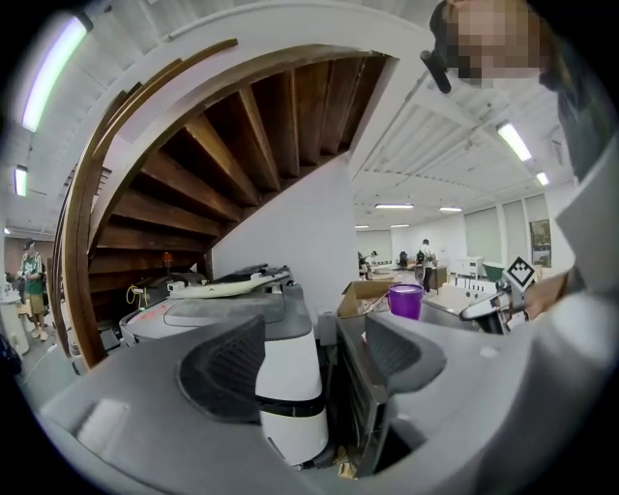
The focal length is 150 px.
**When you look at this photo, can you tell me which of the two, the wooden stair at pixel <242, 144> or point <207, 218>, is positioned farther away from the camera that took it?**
point <207, 218>

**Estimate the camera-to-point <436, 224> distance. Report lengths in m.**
~4.88 metres

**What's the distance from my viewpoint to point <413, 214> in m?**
~4.71 metres

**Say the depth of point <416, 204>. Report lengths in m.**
~3.97 metres

